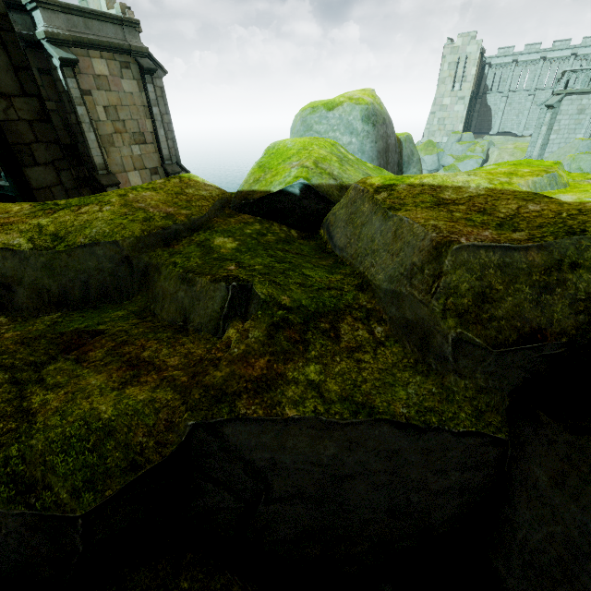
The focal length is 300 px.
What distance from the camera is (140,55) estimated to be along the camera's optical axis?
14.3m

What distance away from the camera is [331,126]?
671 centimetres

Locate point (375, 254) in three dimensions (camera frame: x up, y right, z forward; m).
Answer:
(0.30, 0.58, 2.15)

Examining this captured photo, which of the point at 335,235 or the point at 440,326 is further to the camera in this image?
the point at 335,235

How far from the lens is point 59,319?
2465 mm

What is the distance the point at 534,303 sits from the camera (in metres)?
1.49

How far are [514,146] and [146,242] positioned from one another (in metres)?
60.2

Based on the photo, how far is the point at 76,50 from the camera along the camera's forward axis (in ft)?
40.3

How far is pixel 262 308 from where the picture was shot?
6.32 ft

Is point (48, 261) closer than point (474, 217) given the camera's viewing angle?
No

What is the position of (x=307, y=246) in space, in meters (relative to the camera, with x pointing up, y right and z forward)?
(0.51, 0.12, 3.06)

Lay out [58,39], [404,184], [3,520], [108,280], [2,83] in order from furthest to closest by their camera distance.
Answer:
[58,39], [2,83], [108,280], [404,184], [3,520]

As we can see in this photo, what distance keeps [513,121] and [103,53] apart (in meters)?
62.7

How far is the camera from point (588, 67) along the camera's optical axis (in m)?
21.6

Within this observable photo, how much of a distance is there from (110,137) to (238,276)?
16.4 meters

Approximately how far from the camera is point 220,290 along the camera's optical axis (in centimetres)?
210

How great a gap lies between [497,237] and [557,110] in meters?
32.6

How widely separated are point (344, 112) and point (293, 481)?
280 inches

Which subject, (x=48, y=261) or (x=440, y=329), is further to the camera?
(x=48, y=261)

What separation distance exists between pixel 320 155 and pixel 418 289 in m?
2.82

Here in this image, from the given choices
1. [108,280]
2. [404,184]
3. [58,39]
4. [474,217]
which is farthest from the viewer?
[58,39]

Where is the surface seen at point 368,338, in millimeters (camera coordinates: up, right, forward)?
(-264, 451, 1815)

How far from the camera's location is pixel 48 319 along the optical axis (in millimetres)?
2455
